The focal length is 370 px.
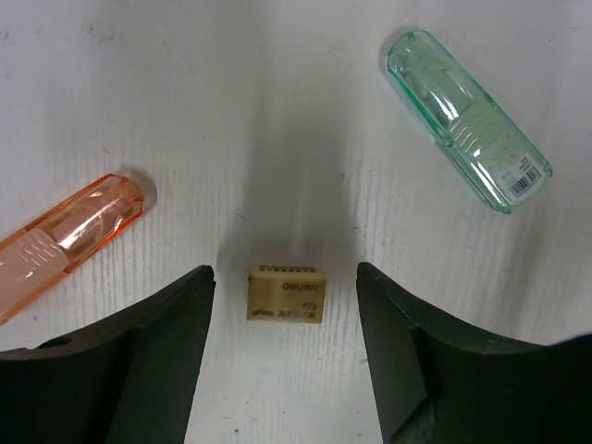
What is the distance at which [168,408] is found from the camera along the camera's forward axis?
96 mm

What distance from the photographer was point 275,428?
0.182m

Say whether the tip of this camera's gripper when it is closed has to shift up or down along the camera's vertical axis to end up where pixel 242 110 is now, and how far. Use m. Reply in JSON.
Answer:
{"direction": "up", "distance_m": 0.064}

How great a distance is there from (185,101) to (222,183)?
0.035 metres

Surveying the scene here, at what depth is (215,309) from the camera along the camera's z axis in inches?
6.44

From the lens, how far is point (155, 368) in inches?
3.47

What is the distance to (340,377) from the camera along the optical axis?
0.177 meters

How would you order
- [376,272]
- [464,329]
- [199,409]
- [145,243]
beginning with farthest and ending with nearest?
[199,409], [145,243], [376,272], [464,329]

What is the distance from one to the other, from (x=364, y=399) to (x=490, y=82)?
155 millimetres

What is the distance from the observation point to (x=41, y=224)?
0.139 metres

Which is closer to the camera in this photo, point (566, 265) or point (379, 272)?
point (379, 272)

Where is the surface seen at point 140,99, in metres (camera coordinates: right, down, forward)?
(-0.061, -0.048, 0.140)

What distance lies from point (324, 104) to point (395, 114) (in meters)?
0.029

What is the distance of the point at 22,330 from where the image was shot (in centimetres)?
16.0

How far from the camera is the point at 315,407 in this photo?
0.181m

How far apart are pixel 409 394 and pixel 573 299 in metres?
0.145

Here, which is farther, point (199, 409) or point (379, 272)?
point (199, 409)

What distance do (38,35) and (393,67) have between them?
131 millimetres

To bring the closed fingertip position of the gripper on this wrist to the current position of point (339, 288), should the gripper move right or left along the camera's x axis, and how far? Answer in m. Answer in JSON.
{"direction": "right", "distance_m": 0.024}

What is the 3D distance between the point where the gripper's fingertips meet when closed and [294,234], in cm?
1.8

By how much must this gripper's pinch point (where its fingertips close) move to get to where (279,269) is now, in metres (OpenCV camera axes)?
(-0.002, 0.000, 0.006)

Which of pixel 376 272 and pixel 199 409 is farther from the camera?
pixel 199 409

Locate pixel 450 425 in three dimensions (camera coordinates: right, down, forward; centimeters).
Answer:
(2.7, 3.5, 6.4)

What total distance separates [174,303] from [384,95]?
0.110 metres

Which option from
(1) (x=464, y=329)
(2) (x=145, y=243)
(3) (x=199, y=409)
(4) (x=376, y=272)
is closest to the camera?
(1) (x=464, y=329)

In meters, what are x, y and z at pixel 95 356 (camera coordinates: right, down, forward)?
(-0.036, 0.023, 0.064)

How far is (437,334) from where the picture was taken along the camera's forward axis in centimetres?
7.6
